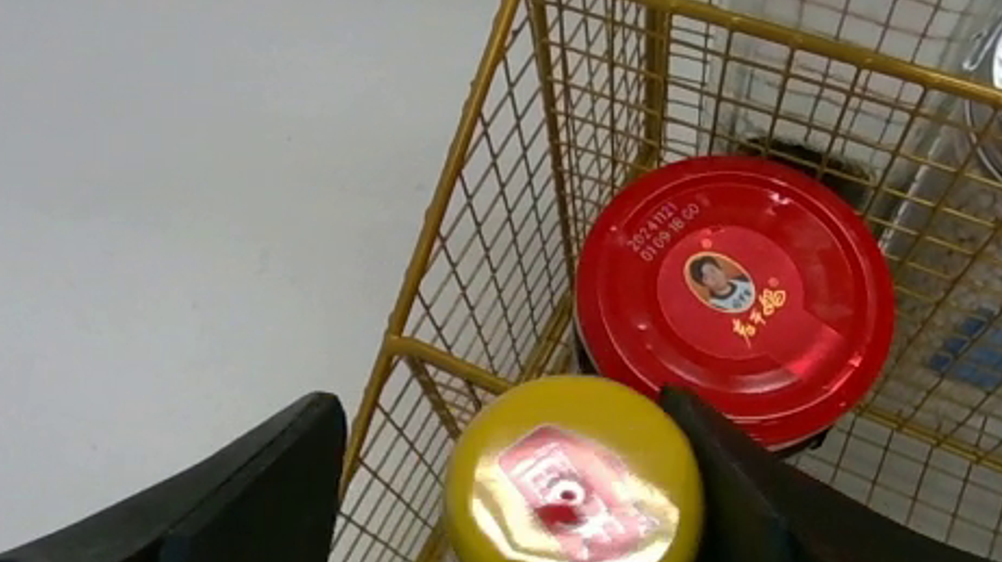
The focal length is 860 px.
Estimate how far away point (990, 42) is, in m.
0.179
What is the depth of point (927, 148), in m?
0.182
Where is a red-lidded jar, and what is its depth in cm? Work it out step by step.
Location: (734, 285)
Edges: (593, 228), (886, 355)
Size in pixels = sqrt((886 - 593)^2 + (355 - 228)^2) = 319 px
Real size ≈ 6.5 cm
Depth = focal length * real size / size in pixels = 860 * 6.5 / 319 = 17.5 cm
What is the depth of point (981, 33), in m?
0.170
